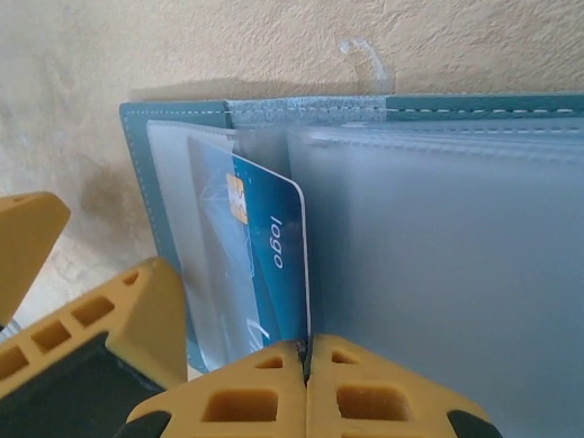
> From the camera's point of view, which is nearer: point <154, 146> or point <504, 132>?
Point <504, 132>
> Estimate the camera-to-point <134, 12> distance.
Roughly 12.9 cm
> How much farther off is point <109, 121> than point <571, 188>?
Roughly 9.6 cm
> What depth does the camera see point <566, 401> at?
Roughly 8.3 cm
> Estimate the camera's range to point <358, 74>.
Roughly 8.6 cm
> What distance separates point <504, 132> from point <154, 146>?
Roughly 10.5 cm
